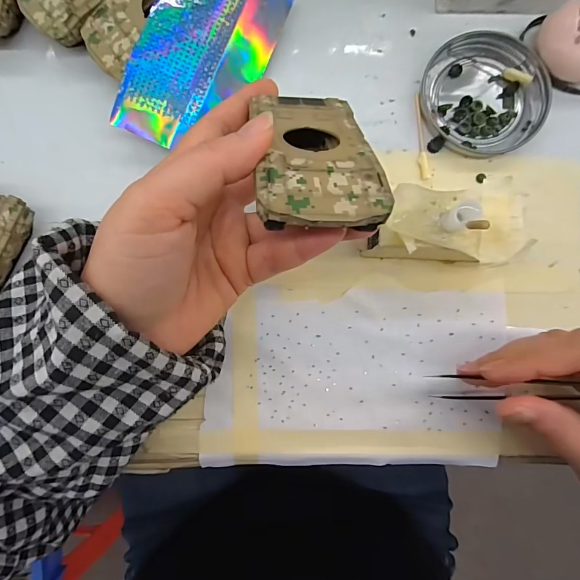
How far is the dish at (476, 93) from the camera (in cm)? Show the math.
Edges: (418, 96), (551, 95)
True span ≈ 8.6 cm
Span in the image = sqrt((551 - 418)^2 + (96 - 95)^2) = 133 px
Focal length ≈ 360 px
Distance = focal length * true span / span in the image = 360 * 8.6 / 133 = 23.3 cm
